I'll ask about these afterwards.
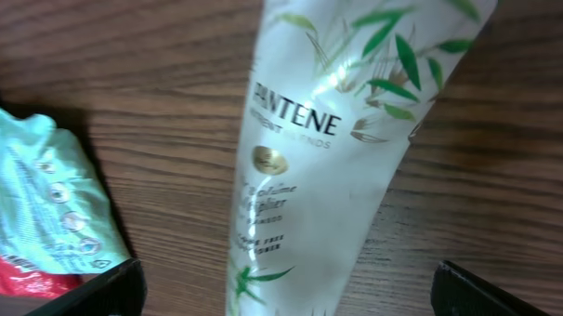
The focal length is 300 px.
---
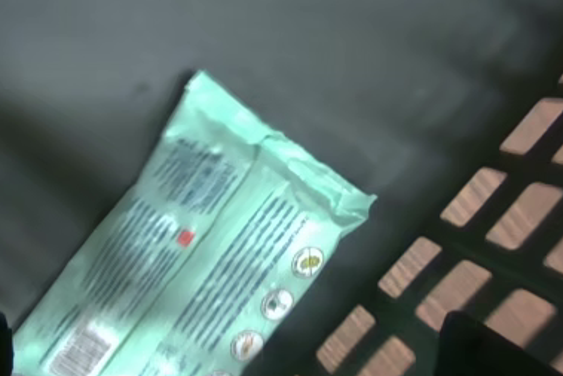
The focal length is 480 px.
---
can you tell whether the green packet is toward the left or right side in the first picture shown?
left

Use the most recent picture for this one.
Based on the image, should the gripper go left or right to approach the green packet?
left

